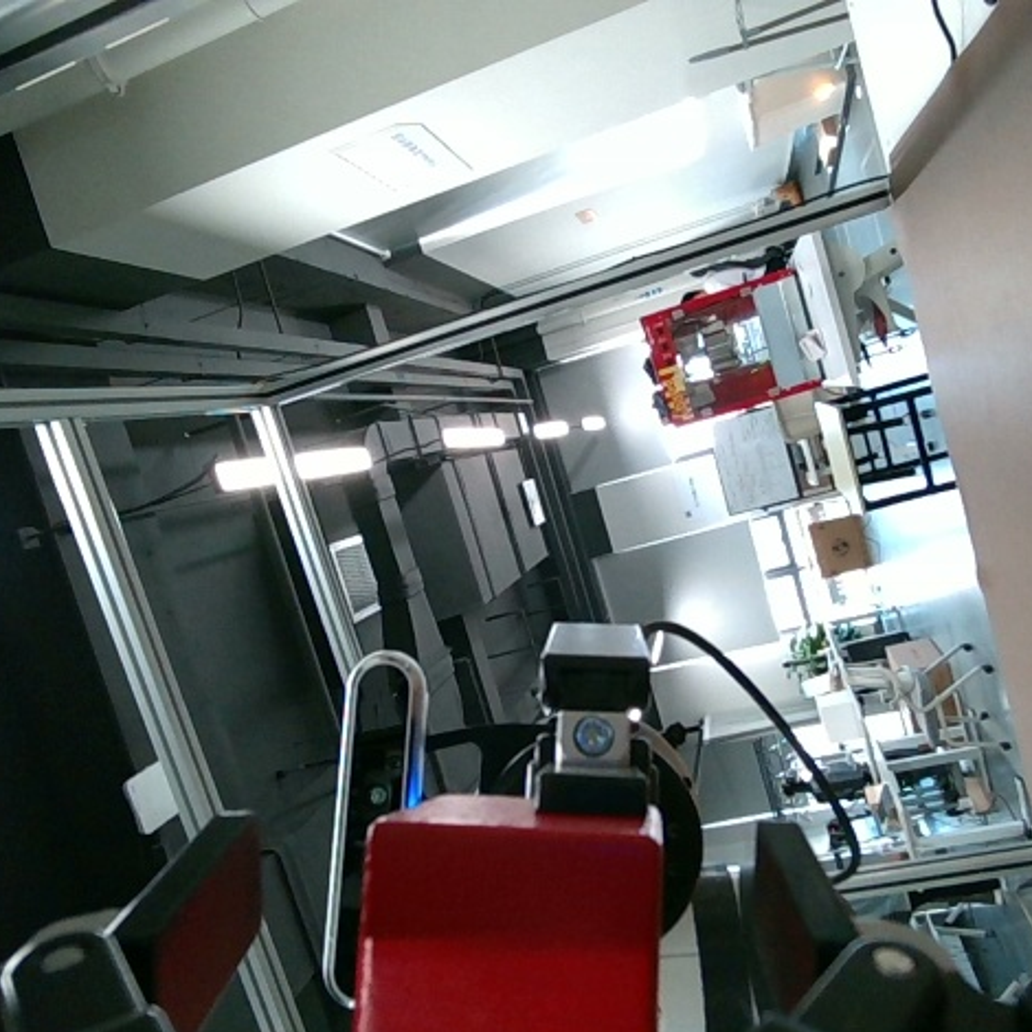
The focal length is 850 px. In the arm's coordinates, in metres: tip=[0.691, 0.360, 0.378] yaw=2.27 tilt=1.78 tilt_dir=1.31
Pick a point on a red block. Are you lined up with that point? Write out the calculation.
Red block: at (510, 934)
Going straight down, the gripper lands at: (516, 839)
Error right in the picture ≈ 0.016 m
Error up in the picture ≈ 0.011 m, ignoring height (the point only appears below the landing spot because of the viewpoint)
Picture right, in the arm's axes = (cos(yaw), sin(yaw)) = (cos(2.27), sin(2.27)) = (-0.644, 0.765)
Picture up, in the arm's axes = (-sin(yaw), cos(yaw)) = (-0.765, -0.644)
Move = error right × picture right + error up × picture up = 0.016 × (-0.644, 0.765) + 0.011 × (-0.765, -0.644) = (-0.019, 0.005) m
New position = tip + move = (0.691, 0.360) + (-0.019, 0.005) = (0.672, 0.365) m
Length of the move = √((-0.019)² + 0.005²) = 0.01965 m
Lined up (within 0.02 m)? 0.01965 < 0.02, so yes
